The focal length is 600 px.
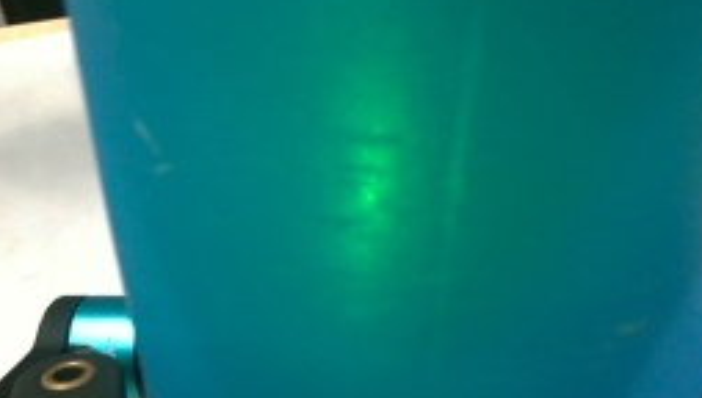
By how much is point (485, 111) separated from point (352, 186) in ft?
0.035

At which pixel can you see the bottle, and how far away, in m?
[446, 203], 0.046 m

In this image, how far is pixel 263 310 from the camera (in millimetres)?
52

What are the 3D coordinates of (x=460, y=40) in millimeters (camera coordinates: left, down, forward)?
(-7, -10, 40)

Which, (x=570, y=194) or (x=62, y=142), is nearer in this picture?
(x=570, y=194)

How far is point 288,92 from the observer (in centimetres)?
4.2

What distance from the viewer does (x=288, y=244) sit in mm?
49

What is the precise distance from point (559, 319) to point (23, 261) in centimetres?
27.9

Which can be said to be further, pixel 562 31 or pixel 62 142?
pixel 62 142

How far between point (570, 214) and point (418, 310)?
14 mm

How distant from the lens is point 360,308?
0.167 ft

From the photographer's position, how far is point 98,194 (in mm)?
312

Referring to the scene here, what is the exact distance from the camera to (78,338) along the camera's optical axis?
85mm

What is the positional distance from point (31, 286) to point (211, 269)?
248mm

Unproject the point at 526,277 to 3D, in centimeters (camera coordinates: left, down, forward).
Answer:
(-1.4, 0.6, 5.0)

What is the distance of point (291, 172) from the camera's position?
4.5 cm

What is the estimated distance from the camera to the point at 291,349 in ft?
0.178

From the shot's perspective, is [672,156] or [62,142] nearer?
[672,156]
